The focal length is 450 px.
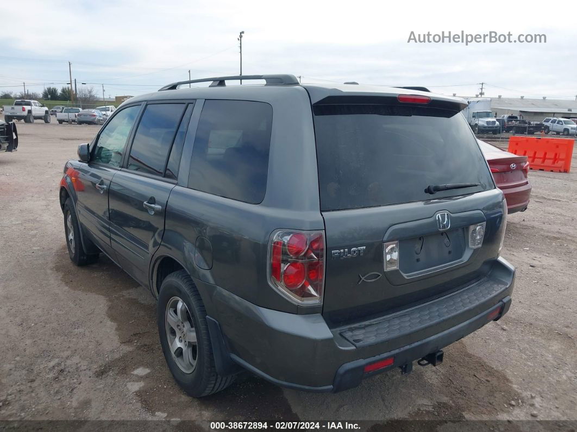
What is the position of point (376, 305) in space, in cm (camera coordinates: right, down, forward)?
(47, 48, 238)

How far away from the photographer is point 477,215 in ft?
9.06

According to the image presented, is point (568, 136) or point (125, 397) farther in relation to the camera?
point (568, 136)

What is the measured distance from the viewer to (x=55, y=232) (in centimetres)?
655

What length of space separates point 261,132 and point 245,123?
0.19 m

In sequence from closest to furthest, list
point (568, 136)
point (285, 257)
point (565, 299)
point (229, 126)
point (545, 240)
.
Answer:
point (285, 257) → point (229, 126) → point (565, 299) → point (545, 240) → point (568, 136)

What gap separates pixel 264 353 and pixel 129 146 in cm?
233

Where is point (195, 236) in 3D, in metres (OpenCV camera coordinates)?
(-0.54, 0.12, 2.61)

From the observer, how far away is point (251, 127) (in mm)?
2541

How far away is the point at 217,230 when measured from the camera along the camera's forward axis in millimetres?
2434

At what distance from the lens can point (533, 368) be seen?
331cm

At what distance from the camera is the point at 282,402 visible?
9.38 feet

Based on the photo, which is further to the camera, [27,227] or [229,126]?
[27,227]

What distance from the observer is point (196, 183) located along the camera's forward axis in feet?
9.10

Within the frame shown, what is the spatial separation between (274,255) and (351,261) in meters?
0.38

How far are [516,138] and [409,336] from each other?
1544 centimetres

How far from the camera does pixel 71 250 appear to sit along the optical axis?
529 centimetres

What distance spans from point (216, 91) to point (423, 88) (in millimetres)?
1469

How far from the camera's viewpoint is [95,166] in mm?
4359

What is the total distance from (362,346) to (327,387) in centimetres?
26

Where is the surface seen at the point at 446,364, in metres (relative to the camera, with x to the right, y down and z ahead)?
(1.19, 1.12, 3.35)

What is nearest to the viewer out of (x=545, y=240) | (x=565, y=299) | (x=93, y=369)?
(x=93, y=369)

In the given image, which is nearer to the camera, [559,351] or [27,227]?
[559,351]
